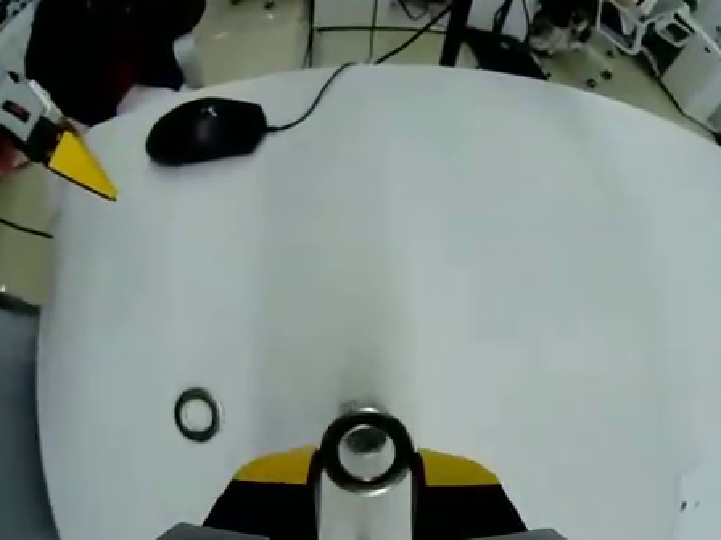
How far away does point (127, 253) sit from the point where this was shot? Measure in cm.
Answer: ~22.3cm
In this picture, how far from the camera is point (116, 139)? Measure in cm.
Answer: ~26.7cm
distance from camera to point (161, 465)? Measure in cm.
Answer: ~17.0cm
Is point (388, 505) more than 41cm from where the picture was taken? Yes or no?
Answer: no
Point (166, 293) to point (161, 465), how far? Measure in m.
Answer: ~0.120m
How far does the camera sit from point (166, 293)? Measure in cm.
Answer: ~21.2cm
